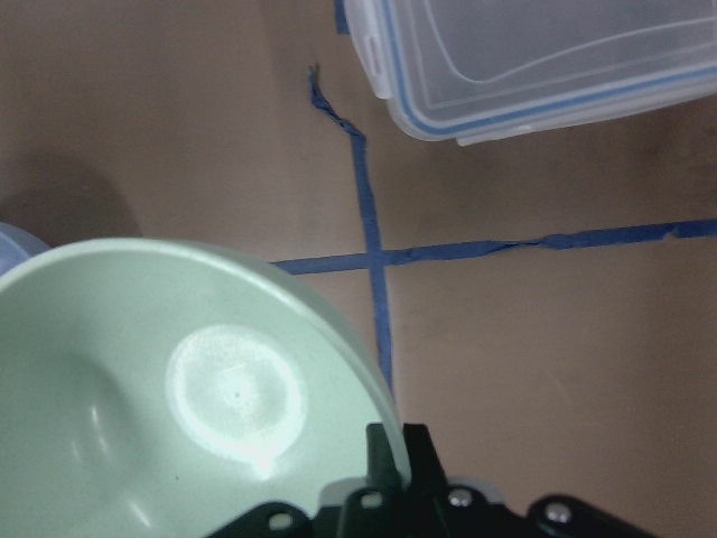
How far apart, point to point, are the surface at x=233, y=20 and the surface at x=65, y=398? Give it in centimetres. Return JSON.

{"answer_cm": 23.0}

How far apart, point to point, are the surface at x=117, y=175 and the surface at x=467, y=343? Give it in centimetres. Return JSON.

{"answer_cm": 24.7}

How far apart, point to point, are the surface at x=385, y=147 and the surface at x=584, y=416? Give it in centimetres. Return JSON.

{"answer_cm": 21.0}

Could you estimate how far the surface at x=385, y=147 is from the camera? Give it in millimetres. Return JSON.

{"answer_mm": 310}

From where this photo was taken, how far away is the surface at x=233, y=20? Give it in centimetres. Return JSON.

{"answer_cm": 30.4}

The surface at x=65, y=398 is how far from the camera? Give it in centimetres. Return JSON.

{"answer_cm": 17.5}

